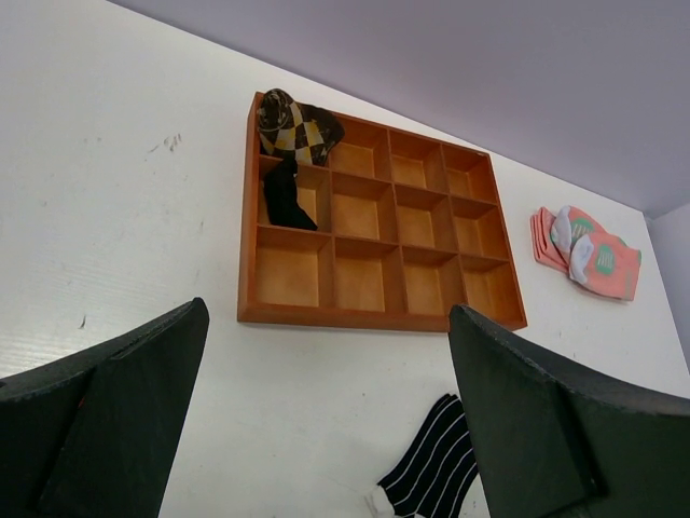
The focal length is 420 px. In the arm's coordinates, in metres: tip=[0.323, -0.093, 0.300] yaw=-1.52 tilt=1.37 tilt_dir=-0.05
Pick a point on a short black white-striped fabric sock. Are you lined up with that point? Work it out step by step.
Short black white-striped fabric sock: pixel (427, 486)
Spot straight below the gripper: (203, 407)
Offset right in the picture ≈ 0.230 m
Offset up in the picture ≈ -0.064 m
Picture right, in the arm's axes = (cos(yaw), sin(yaw)) = (cos(-1.52), sin(-1.52)) = (0.051, -0.999)
Picture up, in the arm's axes = (-sin(yaw), cos(yaw)) = (0.999, 0.051)
Move = offset right × picture right + offset up × picture up = 0.230 × (0.051, -0.999) + (-0.064) × (0.999, 0.051) = (-0.052, -0.233) m
New position = tip + move = (0.323, -0.093) + (-0.052, -0.233) = (0.271, -0.326) m
Distance to move = √((-0.052)² + (-0.233)²) = 0.239 m
Lined up (within 0.02 m)? 0.239 ≥ 0.02, so no
